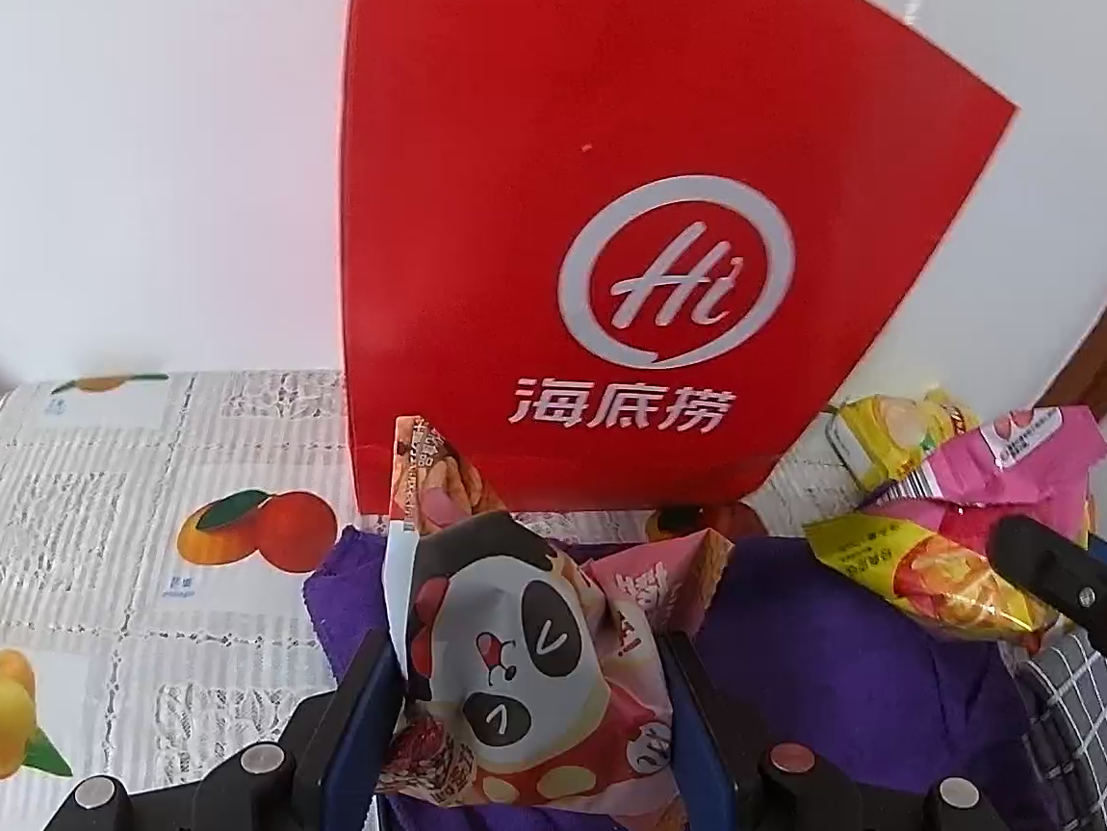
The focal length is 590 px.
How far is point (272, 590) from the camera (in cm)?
25.3
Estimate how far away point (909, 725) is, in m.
0.258
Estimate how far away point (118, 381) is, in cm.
30.7
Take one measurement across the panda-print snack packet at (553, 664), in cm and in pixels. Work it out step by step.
Real span ≈ 4.8 cm
Opposite edges: (394, 640), (663, 681)
Apparent span = √((663 − 394)² + (681 − 640)²) = 272 px
